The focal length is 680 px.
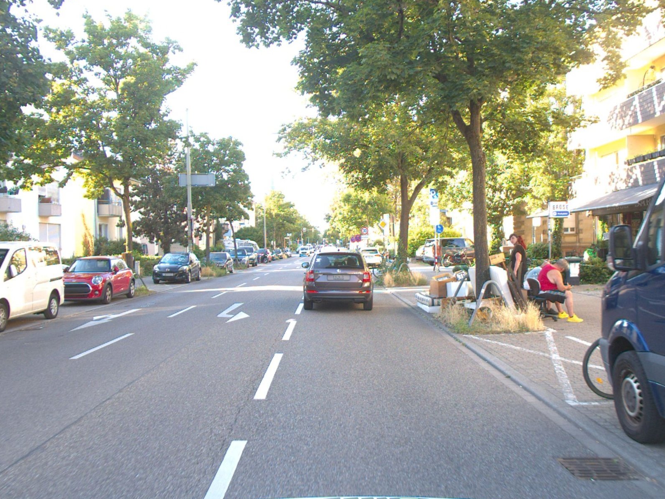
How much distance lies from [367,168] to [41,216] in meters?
25.1

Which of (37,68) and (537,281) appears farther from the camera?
(537,281)

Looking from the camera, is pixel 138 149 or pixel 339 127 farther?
pixel 138 149

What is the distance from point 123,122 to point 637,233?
909 inches

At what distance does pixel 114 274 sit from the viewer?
71.8ft

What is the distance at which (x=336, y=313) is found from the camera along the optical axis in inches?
623

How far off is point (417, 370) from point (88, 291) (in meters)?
14.6

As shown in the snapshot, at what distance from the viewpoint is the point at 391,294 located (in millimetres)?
22209

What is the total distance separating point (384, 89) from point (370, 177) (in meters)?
15.3

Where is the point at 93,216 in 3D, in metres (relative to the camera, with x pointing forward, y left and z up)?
(53.42, 18.78, 2.48)

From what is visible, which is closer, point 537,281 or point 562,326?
point 562,326

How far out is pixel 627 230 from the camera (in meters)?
5.01

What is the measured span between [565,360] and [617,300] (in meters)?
3.52

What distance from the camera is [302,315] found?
51.0ft

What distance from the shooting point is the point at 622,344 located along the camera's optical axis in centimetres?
570

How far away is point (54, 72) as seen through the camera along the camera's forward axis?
12867 millimetres

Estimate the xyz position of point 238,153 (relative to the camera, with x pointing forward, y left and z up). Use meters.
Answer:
(42.12, 5.87, 5.69)

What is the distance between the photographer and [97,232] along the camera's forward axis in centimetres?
5419

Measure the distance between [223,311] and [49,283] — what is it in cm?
428

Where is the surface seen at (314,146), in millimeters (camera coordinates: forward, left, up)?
(28541, 771, 4154)

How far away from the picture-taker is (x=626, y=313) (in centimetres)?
553

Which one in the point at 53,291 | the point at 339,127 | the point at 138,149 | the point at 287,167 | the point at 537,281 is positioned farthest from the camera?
the point at 287,167

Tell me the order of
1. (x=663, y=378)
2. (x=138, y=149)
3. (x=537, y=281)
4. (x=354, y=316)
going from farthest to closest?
1. (x=138, y=149)
2. (x=354, y=316)
3. (x=537, y=281)
4. (x=663, y=378)
